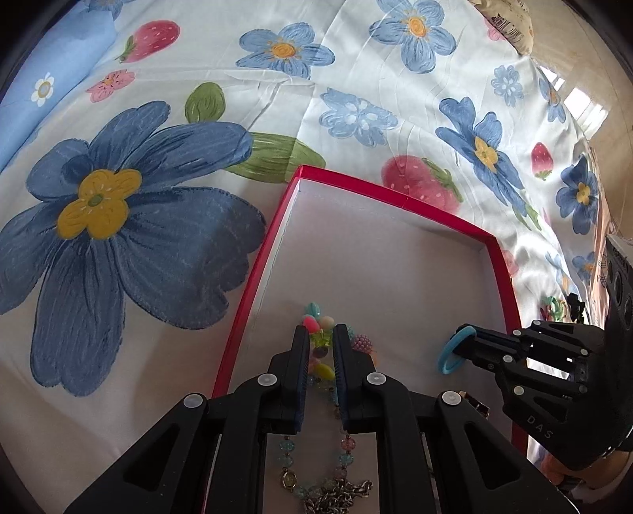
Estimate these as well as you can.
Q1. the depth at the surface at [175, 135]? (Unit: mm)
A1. Approx. 175 millimeters.

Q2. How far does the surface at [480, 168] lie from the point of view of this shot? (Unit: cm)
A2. Approx. 35.4 centimeters.

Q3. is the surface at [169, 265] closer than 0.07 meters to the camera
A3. No.

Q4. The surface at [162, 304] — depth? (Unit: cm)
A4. Approx. 11.7 centimeters.

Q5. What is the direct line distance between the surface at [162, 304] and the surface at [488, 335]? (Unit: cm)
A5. Approx. 21.3 centimeters.

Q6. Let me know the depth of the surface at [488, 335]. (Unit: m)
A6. Approx. 0.140 meters.

